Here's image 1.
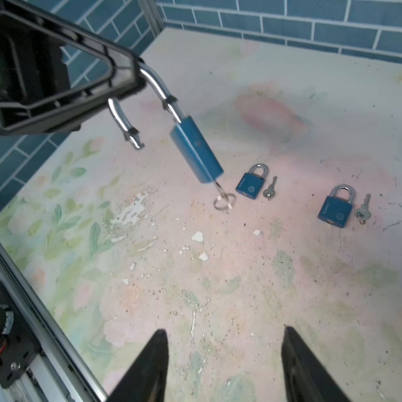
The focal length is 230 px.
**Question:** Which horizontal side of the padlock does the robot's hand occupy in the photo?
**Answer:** left

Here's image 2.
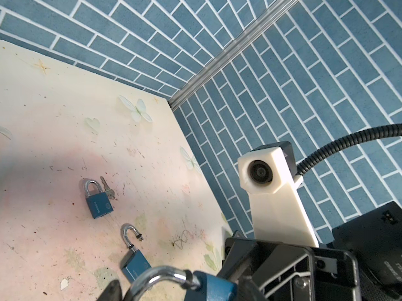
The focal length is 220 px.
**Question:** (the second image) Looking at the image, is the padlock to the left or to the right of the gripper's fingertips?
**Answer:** left

